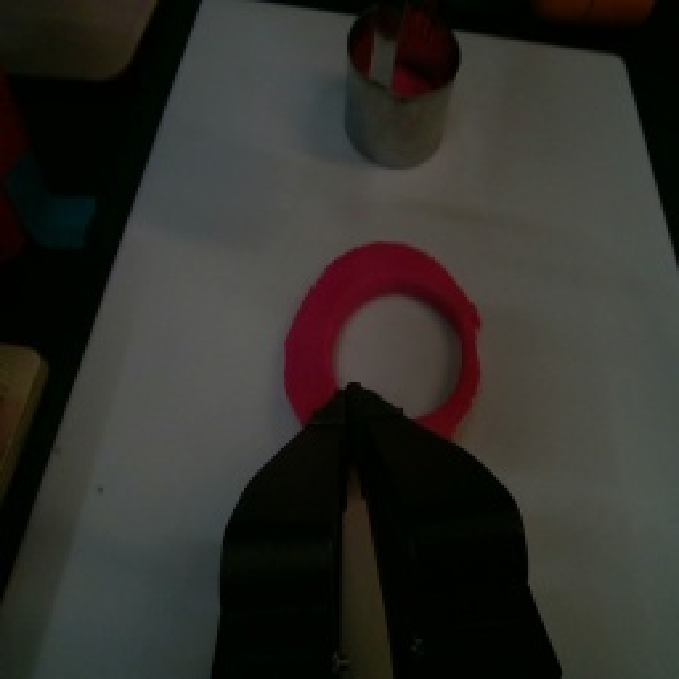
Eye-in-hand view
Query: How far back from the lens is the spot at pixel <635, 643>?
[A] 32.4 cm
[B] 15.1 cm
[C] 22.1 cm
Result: [B] 15.1 cm
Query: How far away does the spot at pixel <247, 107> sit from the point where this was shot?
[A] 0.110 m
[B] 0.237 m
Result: [B] 0.237 m
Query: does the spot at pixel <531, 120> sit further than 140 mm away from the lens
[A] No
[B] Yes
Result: [B] Yes
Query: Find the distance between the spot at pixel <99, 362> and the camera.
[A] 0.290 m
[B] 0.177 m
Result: [B] 0.177 m
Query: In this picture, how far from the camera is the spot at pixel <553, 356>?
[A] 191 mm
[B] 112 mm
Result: [A] 191 mm
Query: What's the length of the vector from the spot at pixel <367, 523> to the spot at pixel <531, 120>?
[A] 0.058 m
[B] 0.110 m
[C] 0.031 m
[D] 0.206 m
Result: [D] 0.206 m
